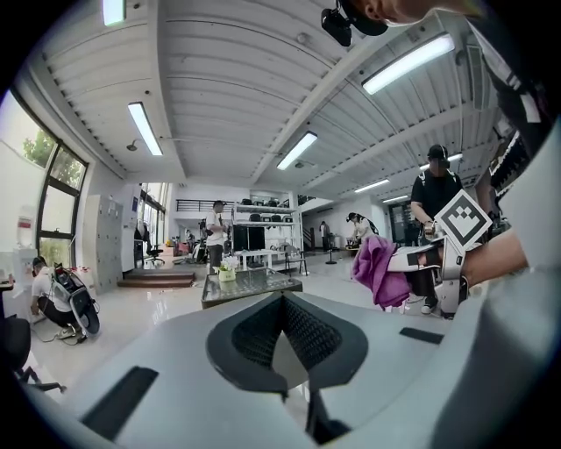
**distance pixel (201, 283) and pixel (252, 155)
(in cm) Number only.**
330.6

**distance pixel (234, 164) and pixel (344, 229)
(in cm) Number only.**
520.7

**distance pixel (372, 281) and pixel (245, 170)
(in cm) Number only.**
397.5

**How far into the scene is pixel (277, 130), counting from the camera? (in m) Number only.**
2.192

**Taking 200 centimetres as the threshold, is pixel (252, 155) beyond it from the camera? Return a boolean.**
true

